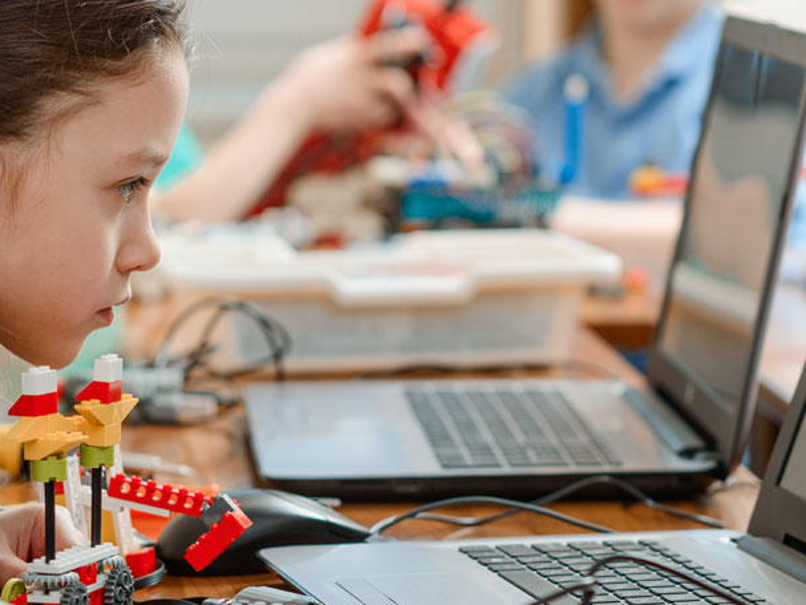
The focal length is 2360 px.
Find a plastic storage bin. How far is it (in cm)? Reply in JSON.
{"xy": [395, 298], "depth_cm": 185.7}
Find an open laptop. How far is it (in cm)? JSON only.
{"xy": [593, 411], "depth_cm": 165.9}
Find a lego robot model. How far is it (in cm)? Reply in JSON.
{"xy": [51, 460], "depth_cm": 116.5}
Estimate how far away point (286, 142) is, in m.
2.512
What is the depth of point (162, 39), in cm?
125.2
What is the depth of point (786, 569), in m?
1.253
